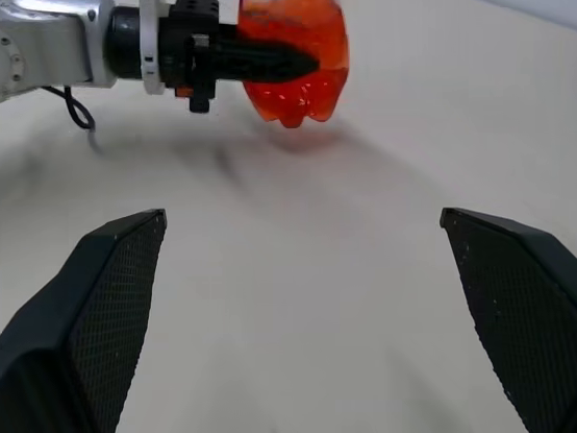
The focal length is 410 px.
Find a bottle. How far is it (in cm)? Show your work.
Position in the image: (291, 5)
Edge pixels: (242, 33), (344, 24)
Size in pixels = sqrt((344 - 242)^2 + (33 - 24)^2) = 102 px
Actual size ≈ 7.4 cm
Depth = focal length * actual size / size in pixels = 410 * 7.4 / 102 = 29.7 cm
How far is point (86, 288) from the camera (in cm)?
6.3
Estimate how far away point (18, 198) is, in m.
0.296
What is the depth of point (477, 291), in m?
0.087
